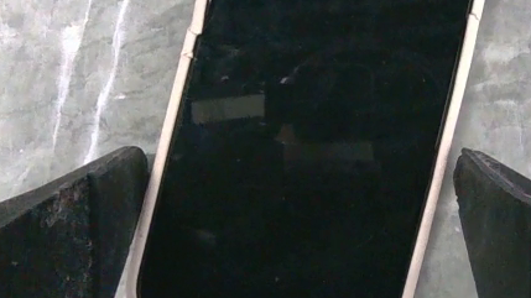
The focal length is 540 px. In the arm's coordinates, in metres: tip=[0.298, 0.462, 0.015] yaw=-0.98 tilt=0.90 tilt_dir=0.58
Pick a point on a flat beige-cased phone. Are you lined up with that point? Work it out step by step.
Flat beige-cased phone: at (317, 89)
Spot straight below the gripper: (299, 165)
Gap right in the picture ~ 0.006 m
Gap up in the picture ~ 0.021 m
Picture right, in the arm's axes = (cos(yaw), sin(yaw)) = (cos(-0.98), sin(-0.98)) = (0.557, -0.830)
Picture up, in the arm's axes = (-sin(yaw), cos(yaw)) = (0.830, 0.557)
Move = gap right * picture right + gap up * picture up = 0.006 * (0.557, -0.830) + 0.021 * (0.830, 0.557) = (0.021, 0.007) m
Target = tip + move = (0.298, 0.462) + (0.021, 0.007) = (0.319, 0.469) m
Distance to move = sqrt(0.021**2 + 0.007**2) = 0.022 m
Lined up (within 0.02 m)? 0.022 >= 0.02, so no
